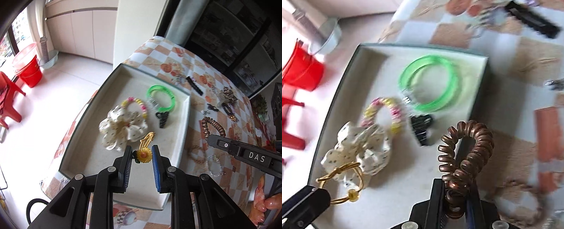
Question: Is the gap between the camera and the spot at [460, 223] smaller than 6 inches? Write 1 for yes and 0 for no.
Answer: 0

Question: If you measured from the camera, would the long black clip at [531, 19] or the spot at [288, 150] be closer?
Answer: the long black clip at [531, 19]

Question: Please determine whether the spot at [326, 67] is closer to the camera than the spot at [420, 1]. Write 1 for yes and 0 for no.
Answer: 0

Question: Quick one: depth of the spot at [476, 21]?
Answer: 11.1 inches

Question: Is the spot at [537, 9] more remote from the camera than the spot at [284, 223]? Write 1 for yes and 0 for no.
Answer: 1

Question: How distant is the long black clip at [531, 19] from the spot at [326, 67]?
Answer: 59.7 inches

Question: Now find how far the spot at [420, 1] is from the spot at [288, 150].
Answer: 61.5 inches

